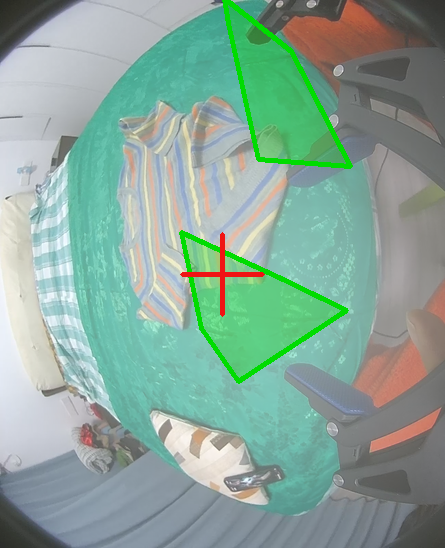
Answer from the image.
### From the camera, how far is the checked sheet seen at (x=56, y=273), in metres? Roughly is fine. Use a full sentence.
In this image, the depth of the checked sheet seen at (x=56, y=273) is roughly 1.08 m.

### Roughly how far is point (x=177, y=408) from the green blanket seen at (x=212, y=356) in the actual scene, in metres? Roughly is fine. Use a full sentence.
The distance separating point (x=177, y=408) and the green blanket seen at (x=212, y=356) is roughly 0.30 m.

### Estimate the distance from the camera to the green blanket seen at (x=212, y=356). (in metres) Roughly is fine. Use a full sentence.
From the viewpoint of this photo, the green blanket seen at (x=212, y=356) is 0.41 m away.

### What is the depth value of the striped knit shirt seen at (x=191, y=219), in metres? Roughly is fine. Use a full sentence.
The distance between the lens and the striped knit shirt seen at (x=191, y=219) is 0.38 m.

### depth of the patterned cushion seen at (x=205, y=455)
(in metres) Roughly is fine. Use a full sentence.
Relative to the camera, the patterned cushion seen at (x=205, y=455) sits at a depth of 0.41 m.

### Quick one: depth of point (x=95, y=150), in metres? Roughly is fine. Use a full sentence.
Looking through the camera, point (x=95, y=150) is about 0.59 m away.

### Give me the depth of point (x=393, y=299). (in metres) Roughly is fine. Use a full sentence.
The camera depth at point (x=393, y=299) is 0.57 m.

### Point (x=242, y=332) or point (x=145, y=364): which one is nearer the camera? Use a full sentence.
Depth-wise, of point (x=242, y=332) and point (x=145, y=364), the nearer is point (x=242, y=332).

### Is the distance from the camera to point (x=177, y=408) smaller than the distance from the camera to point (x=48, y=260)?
Yes.

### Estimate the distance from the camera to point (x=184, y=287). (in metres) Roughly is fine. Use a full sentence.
From the viewpoint of this photo, point (x=184, y=287) is 0.40 m away.

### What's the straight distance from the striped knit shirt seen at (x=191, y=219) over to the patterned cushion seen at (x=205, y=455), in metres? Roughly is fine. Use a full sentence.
distance from the striped knit shirt seen at (x=191, y=219) to the patterned cushion seen at (x=205, y=455) is roughly 0.58 m

